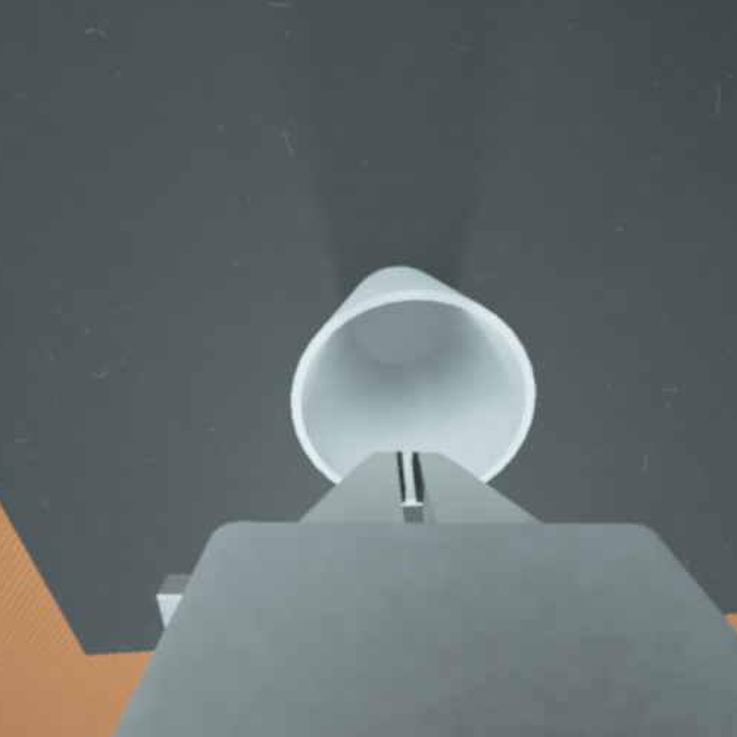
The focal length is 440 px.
For the cup at (412, 380) and the point at (194, 427), whose distance to the camera is larger?
The point at (194, 427) lies farther out.
Identify the one closer to the camera: the point at (677, 191) or the point at (549, 486).
The point at (677, 191).
Check which of the point at (75, 383) and the point at (486, 434) is farther from the camera.
The point at (75, 383), it's more distant.
Assess if the point at (362, 93) is at a larger distance from the camera than the point at (258, 299). (Y/N)
N
need distance the cup at (412, 380) to the point at (75, 383)
Give it in centimetres.
It's about 20.8 centimetres.
Roughly how far is the point at (194, 427) from the point at (486, 434) in the actual scene (centimetres)?
That's roughly 19.6 centimetres.
